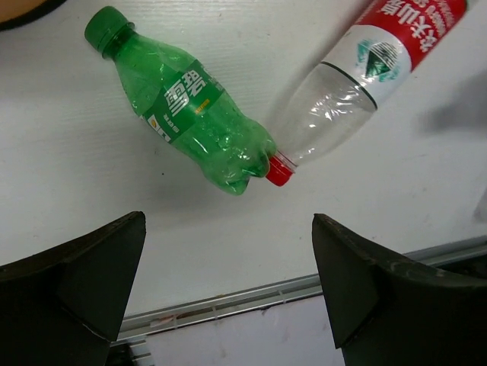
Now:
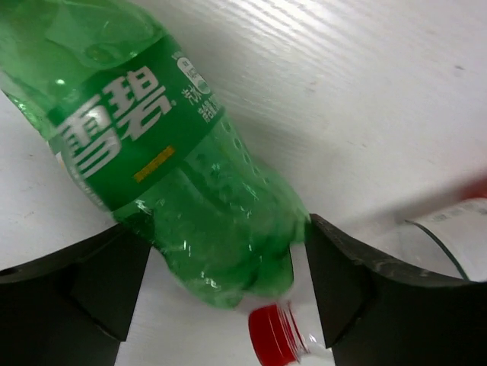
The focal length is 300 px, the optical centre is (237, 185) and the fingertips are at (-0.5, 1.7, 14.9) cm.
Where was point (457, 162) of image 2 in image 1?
[328, 14]
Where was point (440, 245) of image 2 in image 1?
[337, 69]
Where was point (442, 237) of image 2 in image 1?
[337, 64]
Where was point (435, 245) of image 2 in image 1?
[335, 70]
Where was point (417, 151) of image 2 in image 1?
[301, 21]
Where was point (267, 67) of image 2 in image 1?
[192, 19]
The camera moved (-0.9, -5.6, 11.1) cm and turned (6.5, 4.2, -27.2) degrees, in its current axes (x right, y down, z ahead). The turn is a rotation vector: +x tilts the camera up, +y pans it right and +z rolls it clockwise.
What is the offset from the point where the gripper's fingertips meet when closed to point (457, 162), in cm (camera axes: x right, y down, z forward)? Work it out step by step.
In image 1: (328, 14)
Lens distortion: small
With the camera's turn undone = (328, 14) rotated by (-6.5, -4.2, 27.2) degrees = (357, 109)
Parallax in x = 357 − 457 = -100 px
Pixels from centre = 357 − 237 = 120 px
Depth = (focal length × move right − pixels from centre × move ahead) / parallax = (300 × (-0.9) − 120 × 11.1) / (-100) = (-270 − 1332) / (-100) = -1602 / (-100) = 16.0 cm
Right of the camera ≈ 11.9 cm
Down from the camera ≈ -1.3 cm
Offset = (right, down, depth) − fingertips = (11.9, -1.3, 16.0) − (-0.5, 1.7, 14.9) = (12.4, -3.0, 1.1) cm
Is that point where the fingertips would close? no
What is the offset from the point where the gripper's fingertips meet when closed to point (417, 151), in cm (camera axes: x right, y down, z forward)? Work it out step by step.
In image 1: (301, 21)
Lens distortion: small
With the camera's turn undone = (301, 21) rotated by (-6.5, -4.2, 27.2) degrees = (332, 103)
Parallax in x = 332 − 417 = -85 px
Pixels from centre = 332 − 237 = 95 px
Depth = (focal length × move right − pixels from centre × move ahead) / parallax = (300 × (-0.9) − 95 × 11.1) / (-85) = (-270 − 1054.5) / (-85) = -1324.5 / (-85) = 15.6 cm
Right of the camera = (x − centre x) × depth / focal length = (417 − 237) × 15.6 / 300 = 9.4 cm
Down from the camera = (y − centre y) × depth / focal length = (151 − 185) × 15.6 / 300 = -1.8 cm
Offset = (right, down, depth) − fingertips = (9.4, -1.8, 15.6) − (-0.5, 1.7, 14.9) = (9.9, -3.5, 0.7) cm
Is that point where the fingertips would close? no
